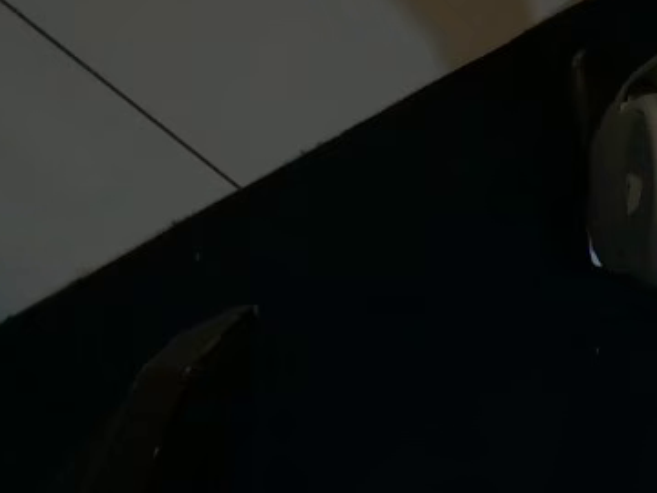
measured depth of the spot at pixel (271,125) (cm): 60.0
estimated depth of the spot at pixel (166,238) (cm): 62.2
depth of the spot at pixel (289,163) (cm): 59.7
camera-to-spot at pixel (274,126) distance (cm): 60.0
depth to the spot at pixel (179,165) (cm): 62.0
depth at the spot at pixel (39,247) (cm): 65.3
